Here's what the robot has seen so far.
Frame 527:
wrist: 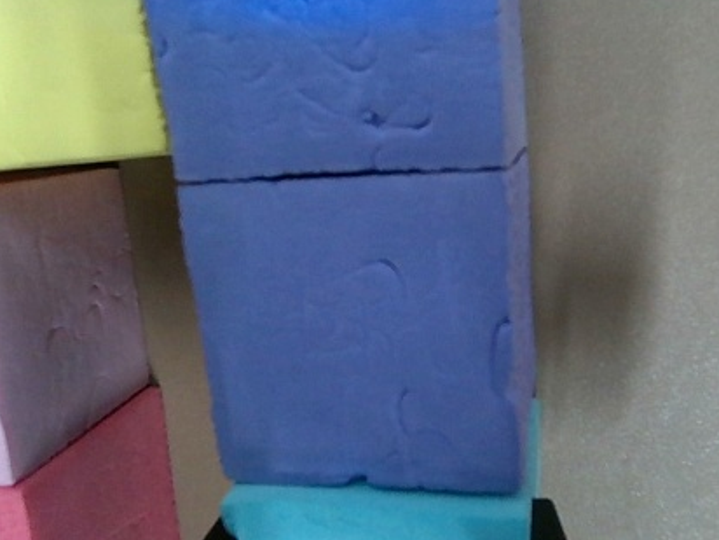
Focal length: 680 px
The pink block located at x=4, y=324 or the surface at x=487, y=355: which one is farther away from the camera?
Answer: The pink block located at x=4, y=324
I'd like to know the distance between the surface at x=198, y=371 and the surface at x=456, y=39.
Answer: 128 mm
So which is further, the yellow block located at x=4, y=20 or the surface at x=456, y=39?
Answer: The yellow block located at x=4, y=20
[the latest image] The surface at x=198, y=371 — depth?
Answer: 197 mm
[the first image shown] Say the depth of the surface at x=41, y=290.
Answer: 157 mm
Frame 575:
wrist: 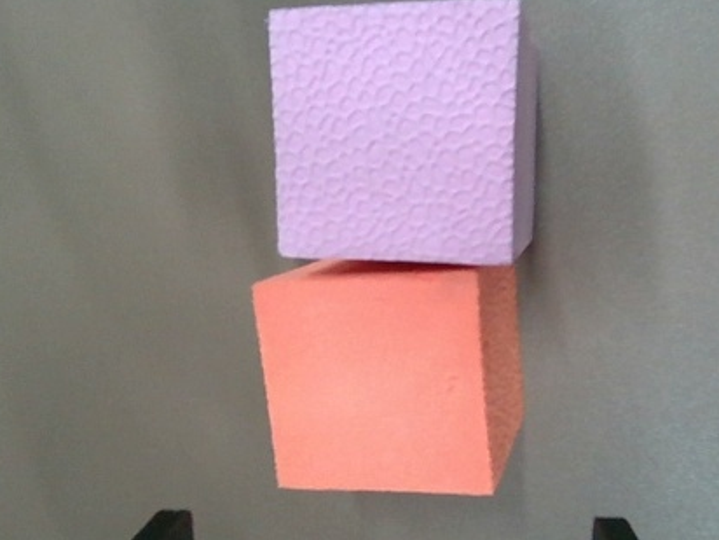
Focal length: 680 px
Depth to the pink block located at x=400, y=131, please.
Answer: 161 mm
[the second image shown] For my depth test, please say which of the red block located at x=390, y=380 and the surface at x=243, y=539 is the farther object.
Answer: The surface at x=243, y=539
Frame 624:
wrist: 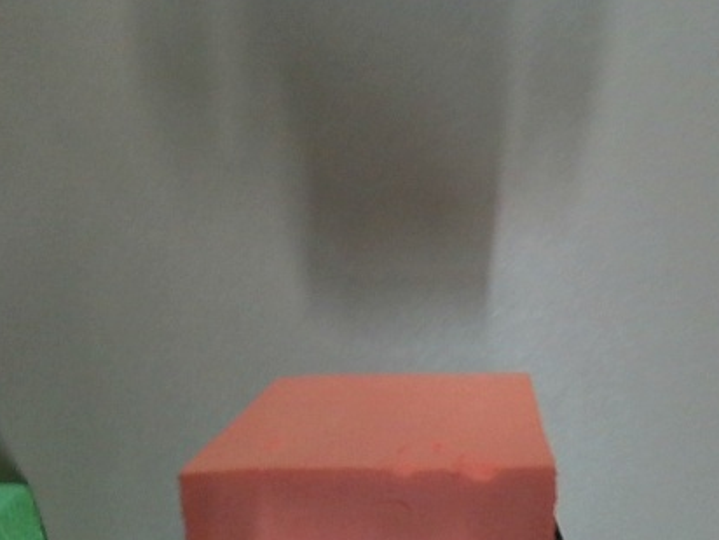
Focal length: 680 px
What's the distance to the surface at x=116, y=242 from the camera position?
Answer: 257 mm
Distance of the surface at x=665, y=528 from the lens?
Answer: 259 mm
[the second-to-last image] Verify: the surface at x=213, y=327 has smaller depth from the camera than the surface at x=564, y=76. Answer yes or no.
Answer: No
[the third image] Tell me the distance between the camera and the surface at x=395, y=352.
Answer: 253 mm
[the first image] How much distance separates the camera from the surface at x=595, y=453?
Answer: 169 mm
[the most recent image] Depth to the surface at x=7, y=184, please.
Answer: 256 mm
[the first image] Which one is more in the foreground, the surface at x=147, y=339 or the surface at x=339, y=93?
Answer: The surface at x=339, y=93
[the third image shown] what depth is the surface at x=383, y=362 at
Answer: 255 mm
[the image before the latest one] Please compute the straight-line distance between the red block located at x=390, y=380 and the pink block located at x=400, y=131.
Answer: 63 mm
